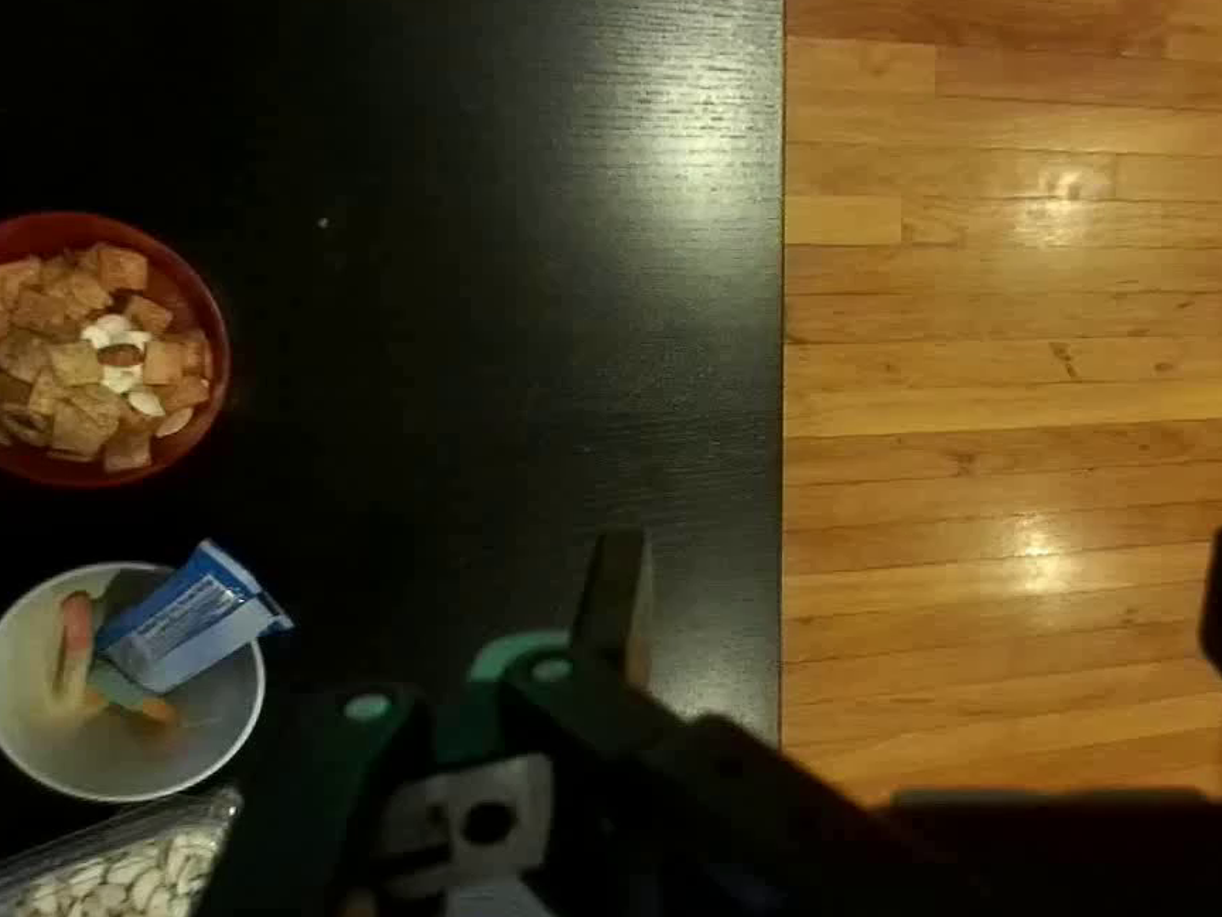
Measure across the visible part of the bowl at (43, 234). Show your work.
Real size ≈ 12.1 cm
Edges: (72, 212), (72, 487)
Apparent size = 487 - 212 = 275 px
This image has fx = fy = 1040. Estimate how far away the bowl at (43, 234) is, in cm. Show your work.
Depth = focal length × real size / apparent size = 1040 × 12.1 / 275 = 45.8 cm
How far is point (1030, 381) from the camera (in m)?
1.459
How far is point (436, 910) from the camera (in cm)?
11.3
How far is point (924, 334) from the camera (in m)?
1.411
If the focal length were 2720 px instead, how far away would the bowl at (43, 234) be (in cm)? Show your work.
Depth = focal length × real size / apparent size = 2720 × 12.1 / 275 = 119.7 cm
